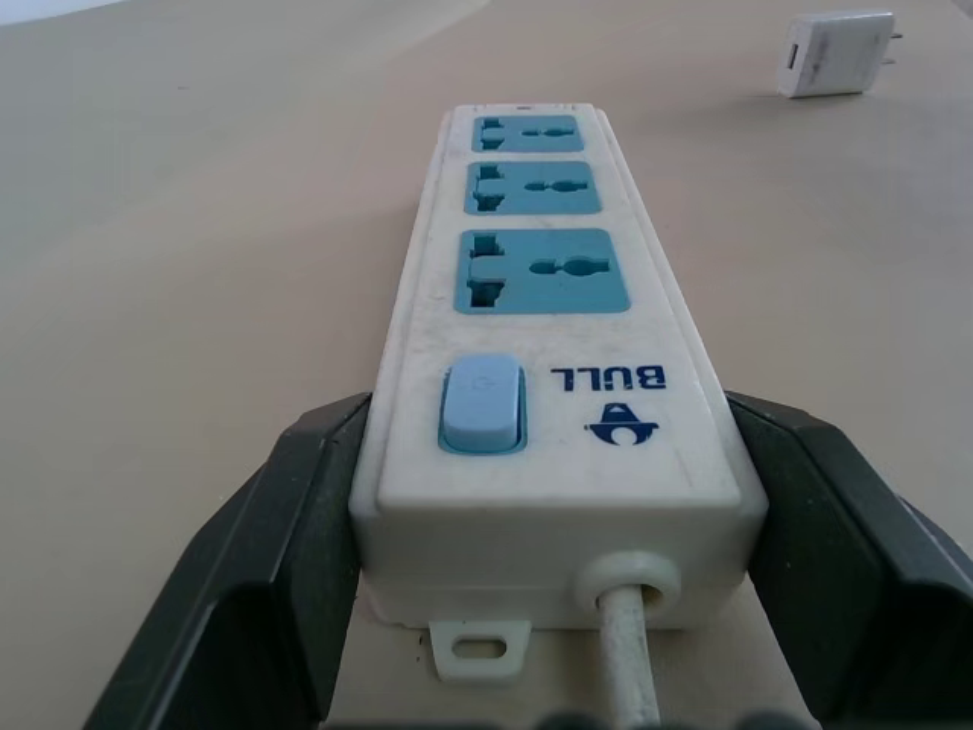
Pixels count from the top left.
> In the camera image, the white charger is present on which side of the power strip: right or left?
Right.
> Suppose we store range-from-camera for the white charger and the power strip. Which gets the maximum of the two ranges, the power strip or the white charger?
The white charger.
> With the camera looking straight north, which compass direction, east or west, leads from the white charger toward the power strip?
West.
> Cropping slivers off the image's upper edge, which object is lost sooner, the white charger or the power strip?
The white charger.
